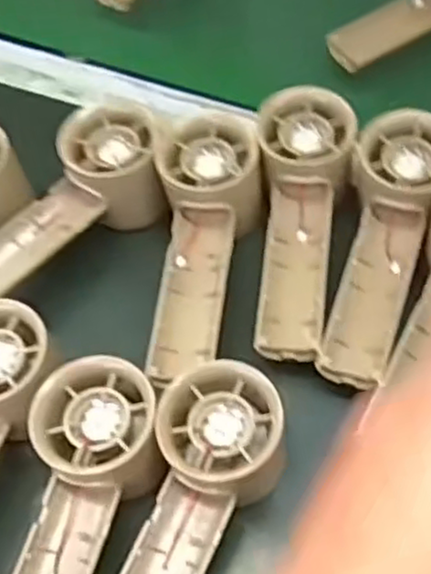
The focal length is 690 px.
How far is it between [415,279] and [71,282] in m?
0.219

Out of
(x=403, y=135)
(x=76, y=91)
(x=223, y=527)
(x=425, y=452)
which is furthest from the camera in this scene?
(x=76, y=91)

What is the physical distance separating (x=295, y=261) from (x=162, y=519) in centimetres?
15.4

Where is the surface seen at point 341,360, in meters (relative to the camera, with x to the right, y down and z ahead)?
(0.064, 0.037, 0.346)

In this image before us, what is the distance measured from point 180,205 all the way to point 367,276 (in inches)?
4.47

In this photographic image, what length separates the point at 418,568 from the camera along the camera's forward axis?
17.2 cm

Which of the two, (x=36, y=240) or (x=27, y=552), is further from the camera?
(x=36, y=240)

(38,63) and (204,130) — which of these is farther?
(38,63)

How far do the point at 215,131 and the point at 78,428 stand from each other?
0.188 m

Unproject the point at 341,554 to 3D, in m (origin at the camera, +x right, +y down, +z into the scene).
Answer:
(0.036, 0.076, 0.189)

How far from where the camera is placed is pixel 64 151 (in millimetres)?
407

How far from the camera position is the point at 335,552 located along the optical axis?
19.1 cm

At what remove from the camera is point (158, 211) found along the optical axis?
41.5 centimetres

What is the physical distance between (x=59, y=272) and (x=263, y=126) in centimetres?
16.0

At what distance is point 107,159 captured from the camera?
0.413 meters

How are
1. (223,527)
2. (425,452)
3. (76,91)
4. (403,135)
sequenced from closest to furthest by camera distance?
(425,452) → (223,527) → (403,135) → (76,91)

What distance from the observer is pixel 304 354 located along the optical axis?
353mm

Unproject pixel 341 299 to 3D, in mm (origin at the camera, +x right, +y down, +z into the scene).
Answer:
(68, 7, 362)

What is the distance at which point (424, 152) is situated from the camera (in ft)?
1.260

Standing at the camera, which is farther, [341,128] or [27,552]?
[341,128]

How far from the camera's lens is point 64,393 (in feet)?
1.087

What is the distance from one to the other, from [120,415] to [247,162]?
157 mm

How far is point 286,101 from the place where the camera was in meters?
0.400
